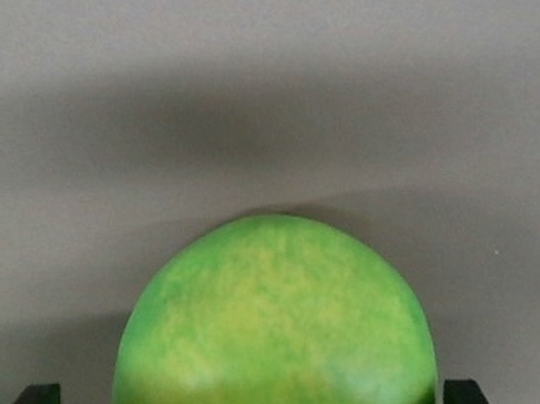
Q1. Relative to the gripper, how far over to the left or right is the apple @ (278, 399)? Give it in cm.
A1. Right by 0.7 centimeters.

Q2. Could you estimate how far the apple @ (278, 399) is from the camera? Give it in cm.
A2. Approx. 13.0 centimeters.

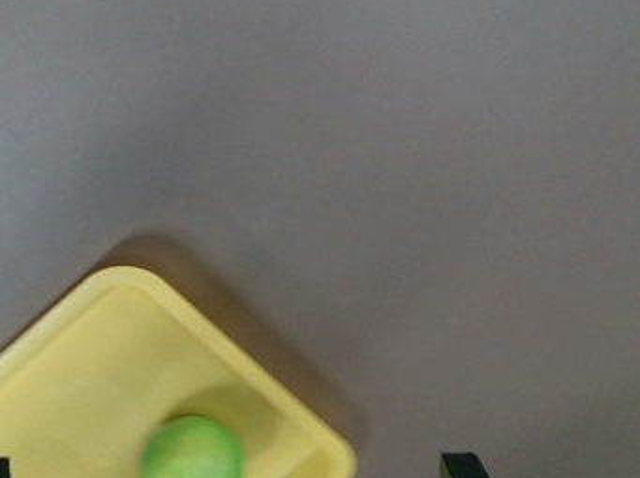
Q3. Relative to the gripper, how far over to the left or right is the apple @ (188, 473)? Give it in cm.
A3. Left by 4.8 centimeters.

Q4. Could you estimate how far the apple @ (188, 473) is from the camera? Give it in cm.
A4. Approx. 52.1 centimeters.

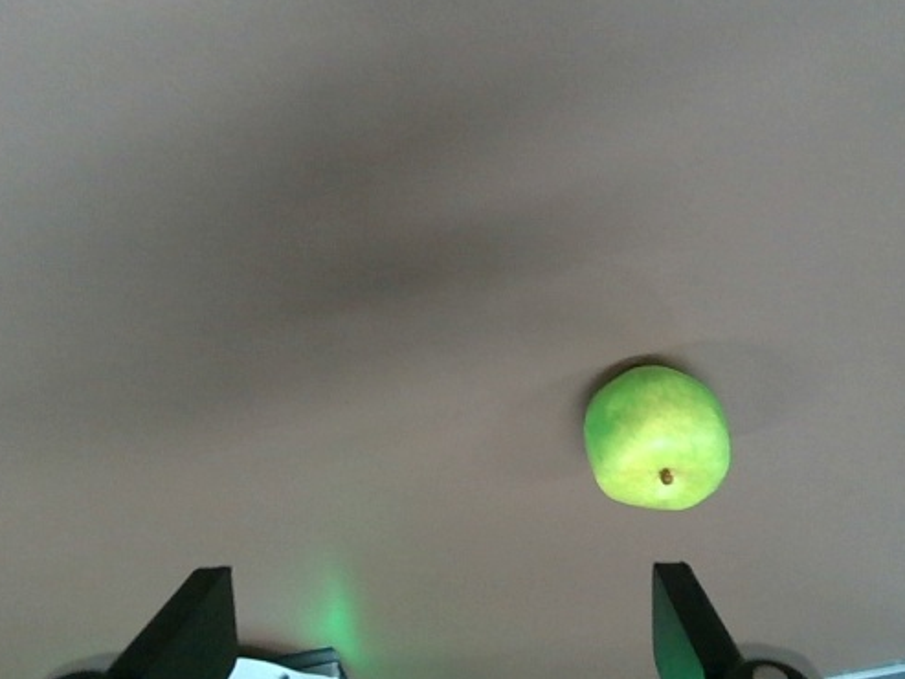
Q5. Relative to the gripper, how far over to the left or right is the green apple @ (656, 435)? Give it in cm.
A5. Right by 10.0 centimeters.

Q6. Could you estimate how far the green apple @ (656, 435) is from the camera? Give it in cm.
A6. Approx. 37.4 centimeters.

